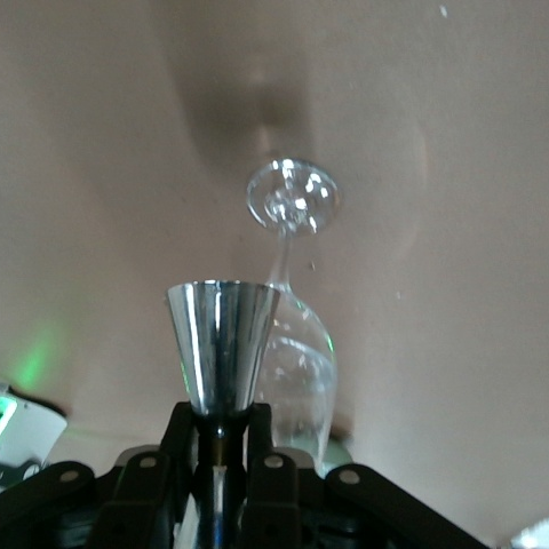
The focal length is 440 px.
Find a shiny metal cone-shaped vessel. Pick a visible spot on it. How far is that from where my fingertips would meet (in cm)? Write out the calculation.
Where the fingertips would meet: at (221, 447), depth ≈ 16.4 cm
Shiny metal cone-shaped vessel: at (221, 319), depth ≈ 13.6 cm
Forward = object depth - fingertip depth = 13.6 - 16.4 = -2.8 cm
Right of the fingertips ≈ 0.2 cm
Down from the fingertips ≈ -5.0 cm
Straight-line distance = √(forward² + right² + down²) = √((-2.8)² + 0.2² + (-5.0)²) = 5.7 cm
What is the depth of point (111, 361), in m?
0.615
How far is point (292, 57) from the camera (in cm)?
24.9
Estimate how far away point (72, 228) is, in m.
0.399
